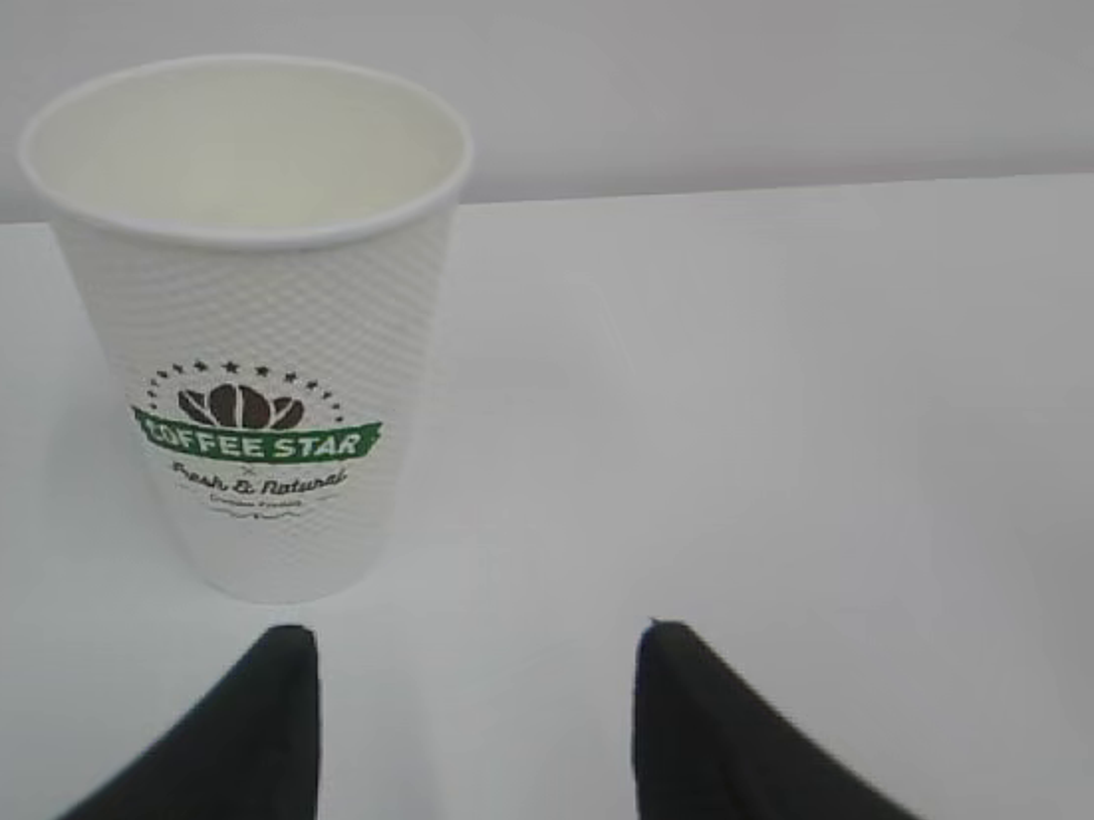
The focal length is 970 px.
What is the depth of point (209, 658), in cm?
24.1
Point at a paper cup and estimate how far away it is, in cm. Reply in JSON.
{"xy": [257, 324], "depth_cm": 18.6}
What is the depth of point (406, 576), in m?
0.265
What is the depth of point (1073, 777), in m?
0.227
